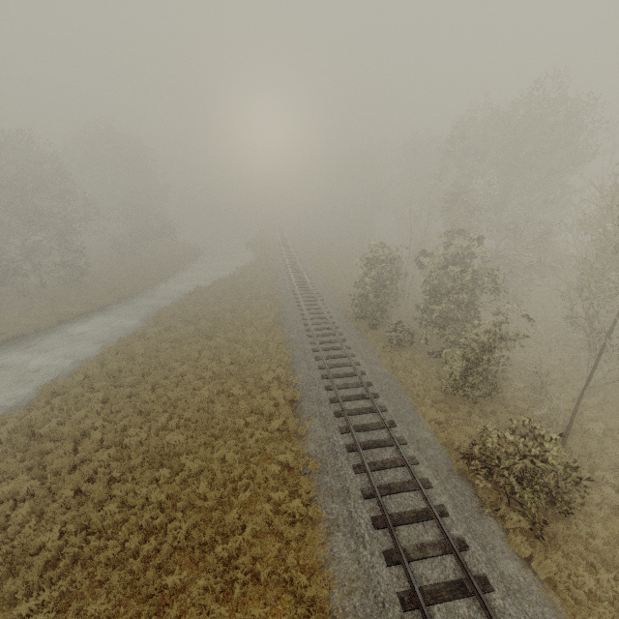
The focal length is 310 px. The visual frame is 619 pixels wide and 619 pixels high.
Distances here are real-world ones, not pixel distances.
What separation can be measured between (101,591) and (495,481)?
40.0 ft

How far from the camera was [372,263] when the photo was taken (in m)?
23.5

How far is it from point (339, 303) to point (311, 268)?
39.9 ft

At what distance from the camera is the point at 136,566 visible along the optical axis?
900 centimetres

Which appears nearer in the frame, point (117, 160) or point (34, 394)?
point (34, 394)

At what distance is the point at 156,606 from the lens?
816 cm

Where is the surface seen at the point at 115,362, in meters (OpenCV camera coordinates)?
(-11.91, 3.24, 19.02)

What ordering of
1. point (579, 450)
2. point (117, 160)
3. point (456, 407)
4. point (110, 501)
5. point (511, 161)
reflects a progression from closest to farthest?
point (110, 501) → point (579, 450) → point (456, 407) → point (511, 161) → point (117, 160)

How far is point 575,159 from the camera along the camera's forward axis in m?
21.9

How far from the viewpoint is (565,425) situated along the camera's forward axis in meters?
12.7

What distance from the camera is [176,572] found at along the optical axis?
8656mm

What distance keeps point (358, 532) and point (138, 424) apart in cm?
1059

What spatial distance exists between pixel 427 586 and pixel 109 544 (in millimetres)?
9330

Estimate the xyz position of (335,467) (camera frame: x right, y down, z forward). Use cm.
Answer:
(97, 599, 1172)

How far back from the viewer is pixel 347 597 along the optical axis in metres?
8.06

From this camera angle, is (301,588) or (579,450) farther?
(579,450)

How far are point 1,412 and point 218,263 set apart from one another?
3171cm

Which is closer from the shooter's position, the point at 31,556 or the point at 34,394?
the point at 31,556

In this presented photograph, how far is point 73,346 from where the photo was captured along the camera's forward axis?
869 inches

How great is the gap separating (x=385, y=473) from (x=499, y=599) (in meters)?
4.23

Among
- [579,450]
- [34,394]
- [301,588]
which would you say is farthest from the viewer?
[34,394]
